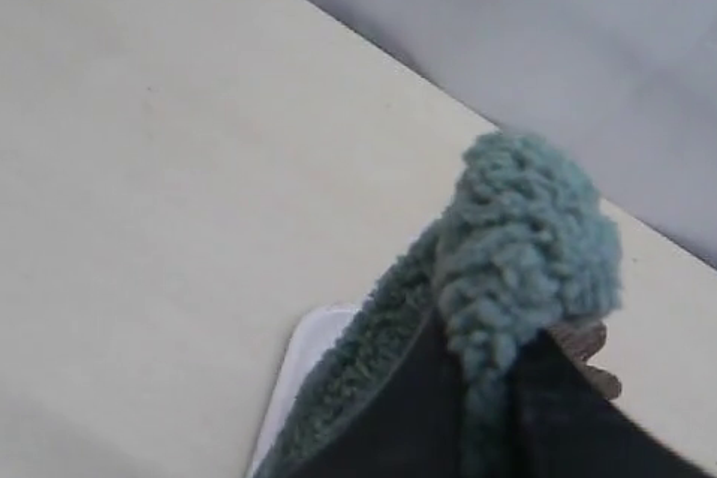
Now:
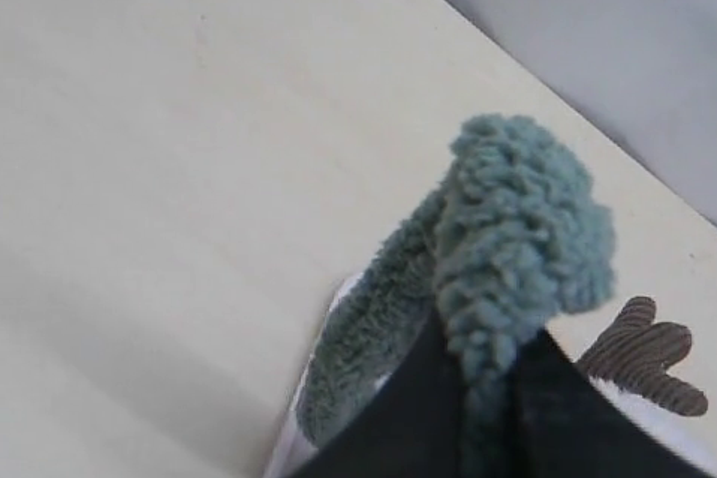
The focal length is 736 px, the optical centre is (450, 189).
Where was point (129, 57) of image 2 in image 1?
[79, 135]
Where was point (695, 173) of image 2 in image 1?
[630, 183]
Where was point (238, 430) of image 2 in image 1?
[210, 473]
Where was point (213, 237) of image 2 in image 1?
[172, 295]
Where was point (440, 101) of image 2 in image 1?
[382, 142]
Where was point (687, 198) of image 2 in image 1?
[628, 207]
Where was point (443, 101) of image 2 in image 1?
[385, 142]
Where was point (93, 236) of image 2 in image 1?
[58, 306]
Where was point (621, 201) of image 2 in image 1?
hidden
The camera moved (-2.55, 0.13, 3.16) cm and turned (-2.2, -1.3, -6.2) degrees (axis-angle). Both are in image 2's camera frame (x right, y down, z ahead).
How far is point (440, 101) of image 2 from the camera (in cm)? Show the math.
Same point in image 1: (382, 142)
Lens distortion: small
Corrected for the turn = (382, 142) rotated by (2.2, 1.3, 6.2) degrees = (406, 108)
Shift in x = 406 - 440 = -34 px
Pixels from centre = 406 - 450 = -44 px
Depth = (focal length * move right - pixels from centre * move ahead) / shift = (736 * (-2.55) - (-44) * 3.16) / (-34) = (-1876.8 - (-139.04)) / (-34) = -1737.76 / (-34) = 51.1 cm
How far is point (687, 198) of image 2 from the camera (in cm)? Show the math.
Same point in image 1: (628, 207)
Lens distortion: small
Corrected for the turn = (628, 207) rotated by (2.2, 1.3, 6.2) degrees = (644, 199)
Shift in x = 644 - 687 = -43 px
Pixels from centre = 644 - 450 = 194 px
Depth = (focal length * move right - pixels from centre * move ahead) / shift = (736 * (-2.55) - 194 * 3.16) / (-43) = (-1876.8 - 613.04) / (-43) = -2489.84 / (-43) = 57.9 cm
